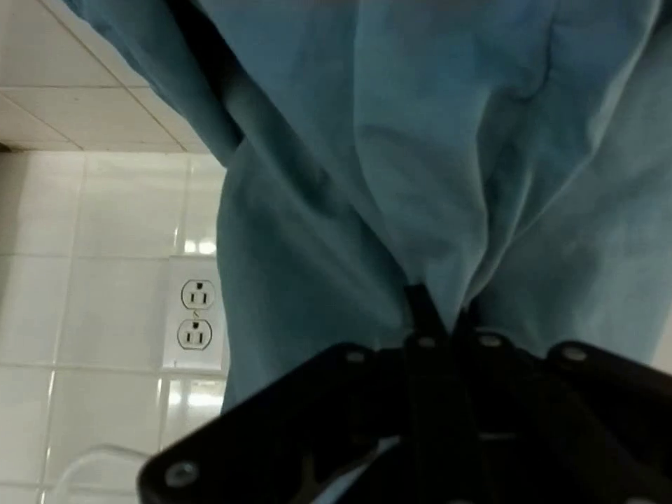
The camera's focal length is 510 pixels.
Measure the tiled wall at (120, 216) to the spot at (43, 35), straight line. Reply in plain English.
A string stretched from the tiled wall at (120, 216) to the spot at (43, 35) would measure 21.6 cm.
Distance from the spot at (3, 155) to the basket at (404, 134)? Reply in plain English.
No basket in view, so I can't say.
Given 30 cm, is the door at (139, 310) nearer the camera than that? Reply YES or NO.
This image doesn't seem to have a door in it.
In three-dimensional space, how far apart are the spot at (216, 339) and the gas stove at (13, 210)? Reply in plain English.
No gas stove in view, so I can't say.
